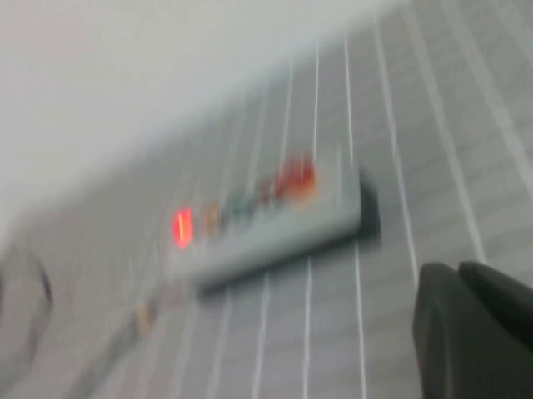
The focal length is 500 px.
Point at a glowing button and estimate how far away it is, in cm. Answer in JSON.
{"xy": [181, 226], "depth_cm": 48.7}
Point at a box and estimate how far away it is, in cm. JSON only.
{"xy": [284, 236], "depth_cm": 43.6}
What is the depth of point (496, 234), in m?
0.358
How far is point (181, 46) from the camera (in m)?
0.795
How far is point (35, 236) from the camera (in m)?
1.003
